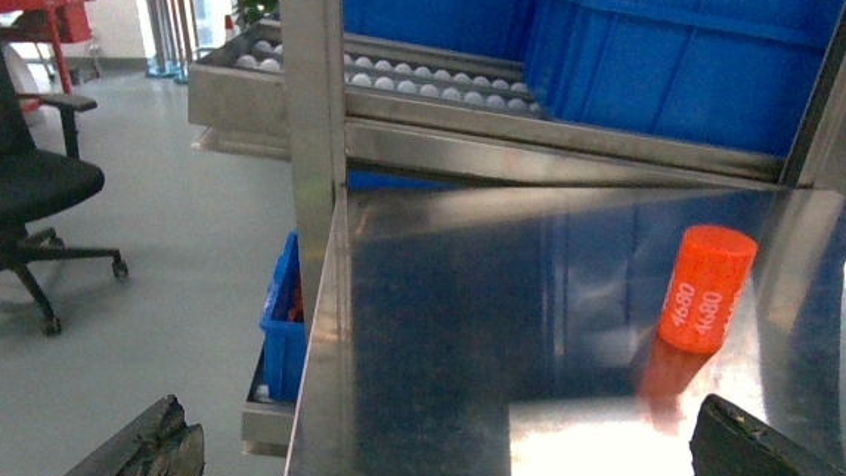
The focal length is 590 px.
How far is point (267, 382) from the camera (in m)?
1.035
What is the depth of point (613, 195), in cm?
71.3
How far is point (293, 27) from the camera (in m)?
0.631
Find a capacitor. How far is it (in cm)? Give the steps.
Position in the image: (705, 290)
Edges: (684, 350), (725, 227)
Size in pixels = √((725 − 684)² + (350 − 227)²) = 130 px
Real size ≈ 9.3 cm
Depth = focal length × real size ÷ size in pixels = 590 × 9.3 ÷ 130 = 42.2 cm
